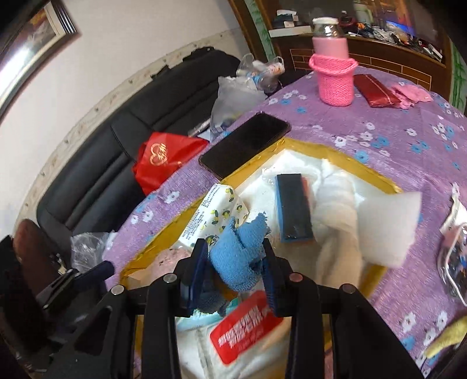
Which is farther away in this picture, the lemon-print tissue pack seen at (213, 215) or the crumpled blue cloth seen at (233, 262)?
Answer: The lemon-print tissue pack.
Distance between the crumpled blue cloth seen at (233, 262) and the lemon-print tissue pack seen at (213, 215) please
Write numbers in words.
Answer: Seven centimetres.
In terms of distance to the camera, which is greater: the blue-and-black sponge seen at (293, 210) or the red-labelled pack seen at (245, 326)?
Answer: The blue-and-black sponge.
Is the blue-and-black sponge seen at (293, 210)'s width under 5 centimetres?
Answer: Yes.
